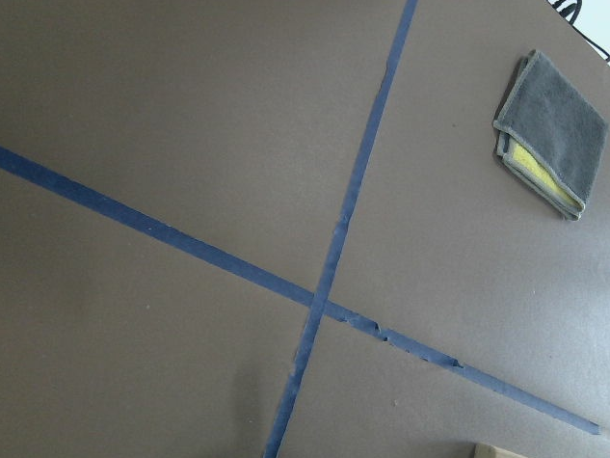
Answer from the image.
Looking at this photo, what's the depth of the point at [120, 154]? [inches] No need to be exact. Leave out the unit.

10

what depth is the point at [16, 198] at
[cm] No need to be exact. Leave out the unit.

22

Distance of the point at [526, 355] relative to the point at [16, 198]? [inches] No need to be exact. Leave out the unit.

15

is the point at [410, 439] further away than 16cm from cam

yes

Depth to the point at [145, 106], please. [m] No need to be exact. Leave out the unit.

0.25

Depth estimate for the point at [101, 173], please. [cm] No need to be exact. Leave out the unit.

24

